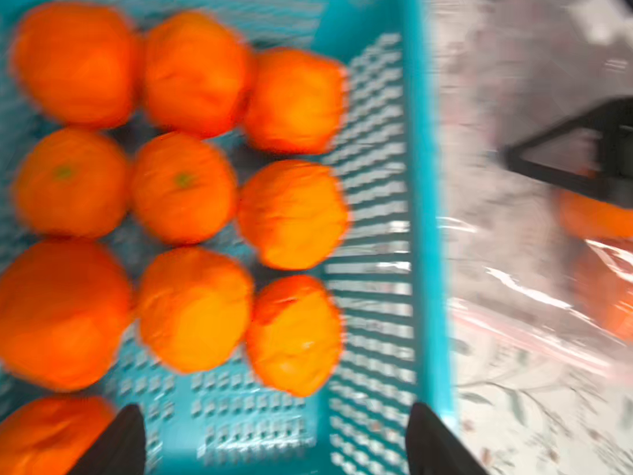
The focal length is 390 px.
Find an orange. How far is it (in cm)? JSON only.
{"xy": [183, 180], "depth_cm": 22.7}
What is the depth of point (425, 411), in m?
0.089
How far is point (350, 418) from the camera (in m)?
0.251
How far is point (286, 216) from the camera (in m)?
0.227
